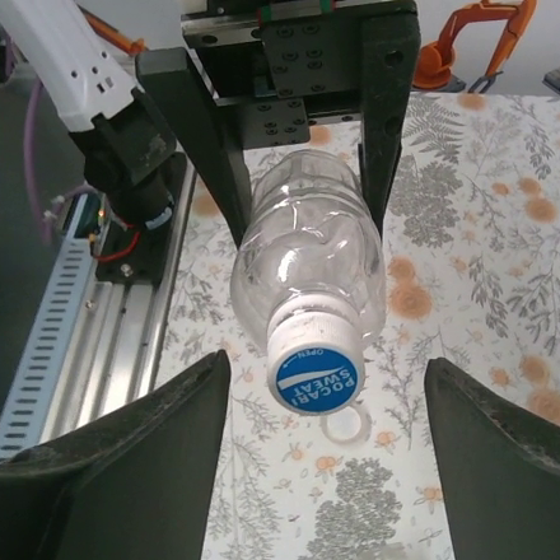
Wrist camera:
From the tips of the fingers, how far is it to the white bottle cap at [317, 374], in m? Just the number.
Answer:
0.004
